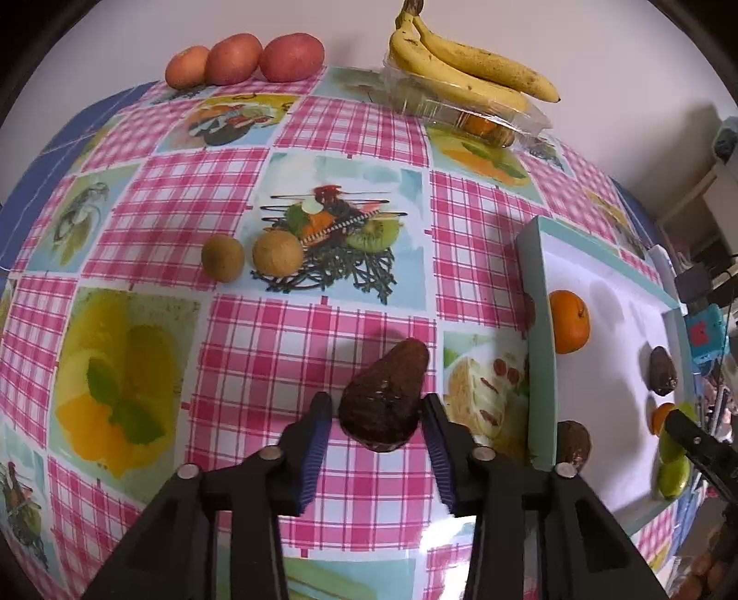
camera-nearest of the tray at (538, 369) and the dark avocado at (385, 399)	The dark avocado.
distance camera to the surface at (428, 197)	7.4 inches.
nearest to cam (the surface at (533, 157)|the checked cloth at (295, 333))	The checked cloth at (295, 333).
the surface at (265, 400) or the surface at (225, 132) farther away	The surface at (225, 132).
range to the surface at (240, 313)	5.3 inches.
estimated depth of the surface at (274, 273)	5.3 inches.
